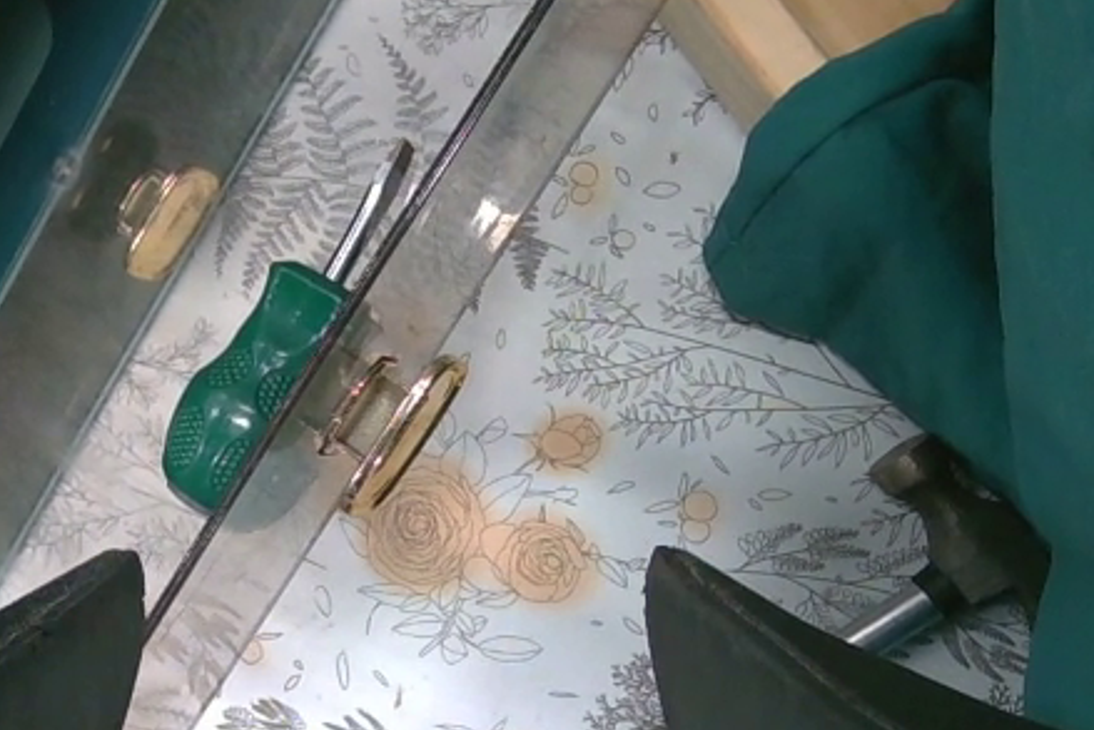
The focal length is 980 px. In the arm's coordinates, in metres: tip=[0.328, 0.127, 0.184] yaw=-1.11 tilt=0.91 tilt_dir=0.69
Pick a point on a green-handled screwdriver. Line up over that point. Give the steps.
Green-handled screwdriver: pixel (228, 409)
Going straight down, the gripper lands at: (549, 508)
Gap right in the picture: about -0.054 m
Gap up in the picture: about 0.027 m
Picture right, in the arm's axes = (cos(yaw), sin(yaw)) = (cos(-1.11), sin(-1.11)) = (0.445, -0.896)
Picture up, in the arm's axes = (-sin(yaw), cos(yaw)) = (0.896, 0.445)
Move = gap right * picture right + gap up * picture up = -0.054 * (0.445, -0.896) + 0.027 * (0.896, 0.445) = (0.000, 0.060) m
Goal = tip + move = (0.328, 0.127) + (0.000, 0.060) = (0.328, 0.187) m
Length of the move = sqrt(0.000^2 + 0.060^2) = 0.060 m
Lined up to begin with (within 0.02 m)? 0.060 >= 0.02, so no
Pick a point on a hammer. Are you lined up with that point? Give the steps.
Hammer: pixel (985, 554)
Going straight down, the gripper lands at: (549, 508)
Gap right in the picture: about 0.120 m
Gap up in the picture: about -0.009 m
Picture right, in the arm's axes = (cos(yaw), sin(yaw)) = (cos(-1.11), sin(-1.11)) = (0.445, -0.896)
Picture up, in the arm's axes = (-sin(yaw), cos(yaw)) = (0.896, 0.445)
Move = gap right * picture right + gap up * picture up = 0.120 * (0.445, -0.896) + (-0.009) * (0.896, 0.445) = (0.045, -0.112) m
Goal = tip + move = (0.328, 0.127) + (0.045, -0.112) = (0.373, 0.015) m
Length of the move = sqrt(0.045^2 + (-0.112)^2) = 0.121 m
Lined up (within 0.02 m)? 0.121 >= 0.02, so no
